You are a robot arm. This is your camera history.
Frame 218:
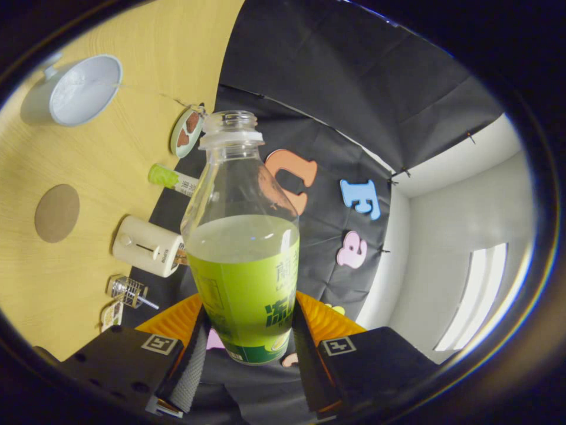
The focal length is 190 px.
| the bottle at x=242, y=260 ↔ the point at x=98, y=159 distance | 33 cm |
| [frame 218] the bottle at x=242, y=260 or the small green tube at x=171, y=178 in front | the bottle |
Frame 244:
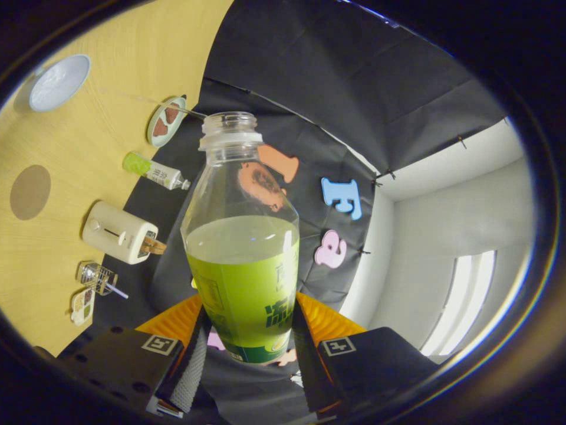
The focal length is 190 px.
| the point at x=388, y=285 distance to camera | 175 cm |
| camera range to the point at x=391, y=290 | 169 cm |
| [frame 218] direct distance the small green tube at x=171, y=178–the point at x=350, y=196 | 96 cm |
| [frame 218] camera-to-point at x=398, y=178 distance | 147 cm |
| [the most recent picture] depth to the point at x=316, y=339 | 8 cm |
